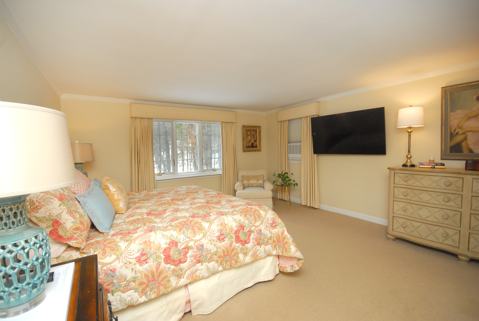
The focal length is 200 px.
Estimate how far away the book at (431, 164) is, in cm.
282.2
